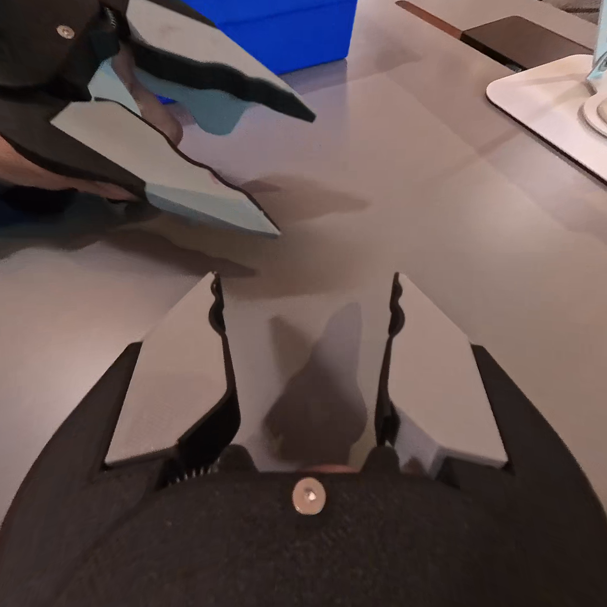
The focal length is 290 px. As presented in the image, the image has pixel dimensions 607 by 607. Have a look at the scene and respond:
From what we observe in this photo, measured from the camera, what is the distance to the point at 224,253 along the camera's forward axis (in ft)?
0.678

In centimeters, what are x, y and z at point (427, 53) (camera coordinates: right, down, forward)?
(14.8, -29.6, 33.2)

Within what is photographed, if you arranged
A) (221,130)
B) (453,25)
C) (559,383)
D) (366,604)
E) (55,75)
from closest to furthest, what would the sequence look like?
(366,604) < (55,75) < (559,383) < (221,130) < (453,25)

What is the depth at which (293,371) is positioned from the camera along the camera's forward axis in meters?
0.167

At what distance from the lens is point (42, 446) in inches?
5.98

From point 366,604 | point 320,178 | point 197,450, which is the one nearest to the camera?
point 366,604

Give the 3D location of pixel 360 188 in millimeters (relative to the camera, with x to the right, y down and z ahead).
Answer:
(48, -95, 233)

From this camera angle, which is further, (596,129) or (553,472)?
(596,129)

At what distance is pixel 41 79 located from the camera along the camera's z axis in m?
0.114

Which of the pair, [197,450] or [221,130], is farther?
[221,130]

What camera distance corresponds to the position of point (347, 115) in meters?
0.280

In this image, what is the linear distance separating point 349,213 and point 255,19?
0.692 ft

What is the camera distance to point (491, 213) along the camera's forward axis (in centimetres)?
21.8

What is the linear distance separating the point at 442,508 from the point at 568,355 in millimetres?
179

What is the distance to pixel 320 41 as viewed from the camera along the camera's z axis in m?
0.301

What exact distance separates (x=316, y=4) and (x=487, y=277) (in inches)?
11.87

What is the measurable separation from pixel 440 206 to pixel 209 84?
178 millimetres

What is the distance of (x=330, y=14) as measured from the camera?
0.283m

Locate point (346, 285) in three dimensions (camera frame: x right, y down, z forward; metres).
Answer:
(0.029, -0.012, 0.192)

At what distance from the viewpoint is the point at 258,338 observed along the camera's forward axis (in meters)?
0.177

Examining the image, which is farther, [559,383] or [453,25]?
[453,25]

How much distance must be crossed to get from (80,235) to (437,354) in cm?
25.4

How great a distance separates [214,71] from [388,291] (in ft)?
0.520
